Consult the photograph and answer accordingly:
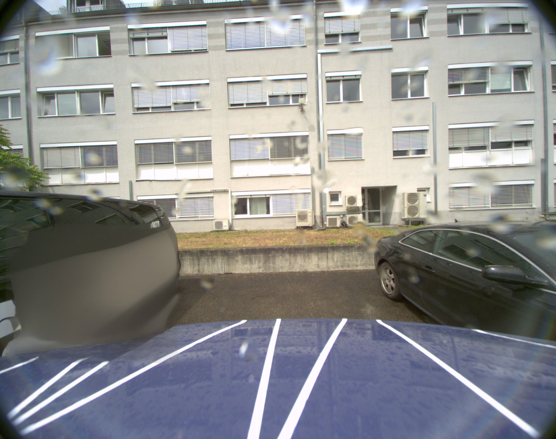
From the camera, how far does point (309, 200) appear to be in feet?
34.4

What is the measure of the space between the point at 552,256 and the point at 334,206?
9.09 meters

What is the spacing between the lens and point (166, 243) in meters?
3.95

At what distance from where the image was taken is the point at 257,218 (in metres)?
10.7

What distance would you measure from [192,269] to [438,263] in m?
5.07

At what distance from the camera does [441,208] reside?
33.5ft

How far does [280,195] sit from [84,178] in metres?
11.0

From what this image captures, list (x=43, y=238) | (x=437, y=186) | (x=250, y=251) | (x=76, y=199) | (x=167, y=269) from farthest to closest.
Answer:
(x=76, y=199) → (x=437, y=186) → (x=250, y=251) → (x=167, y=269) → (x=43, y=238)

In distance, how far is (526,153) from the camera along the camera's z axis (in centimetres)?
1019

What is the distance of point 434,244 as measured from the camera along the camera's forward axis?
102 inches

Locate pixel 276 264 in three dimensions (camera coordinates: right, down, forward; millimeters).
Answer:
(-65, 1112, 5032)

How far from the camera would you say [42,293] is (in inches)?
70.9

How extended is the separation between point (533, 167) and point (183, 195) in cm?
1840

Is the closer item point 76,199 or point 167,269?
point 167,269

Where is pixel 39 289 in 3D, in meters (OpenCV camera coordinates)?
(-2.20, 0.63, 1.79)

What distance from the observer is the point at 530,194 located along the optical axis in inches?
401

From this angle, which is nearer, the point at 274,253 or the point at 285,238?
the point at 274,253

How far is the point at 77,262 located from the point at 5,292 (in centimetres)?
59

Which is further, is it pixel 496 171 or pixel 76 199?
pixel 76 199

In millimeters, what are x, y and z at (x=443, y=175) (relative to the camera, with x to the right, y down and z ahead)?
(8551, -2416, 10164)

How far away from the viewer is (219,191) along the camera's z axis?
10.6m

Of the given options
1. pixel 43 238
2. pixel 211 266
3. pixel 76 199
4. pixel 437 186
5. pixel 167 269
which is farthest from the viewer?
pixel 76 199

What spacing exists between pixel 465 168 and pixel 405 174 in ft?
10.4
